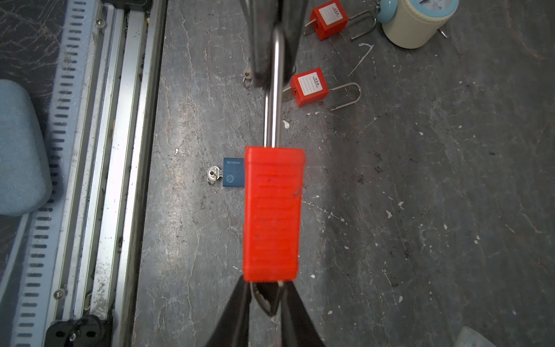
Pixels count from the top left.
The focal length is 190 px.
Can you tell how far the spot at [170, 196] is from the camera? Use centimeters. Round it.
27
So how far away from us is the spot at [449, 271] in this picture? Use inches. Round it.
11
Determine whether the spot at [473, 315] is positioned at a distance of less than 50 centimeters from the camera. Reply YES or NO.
YES
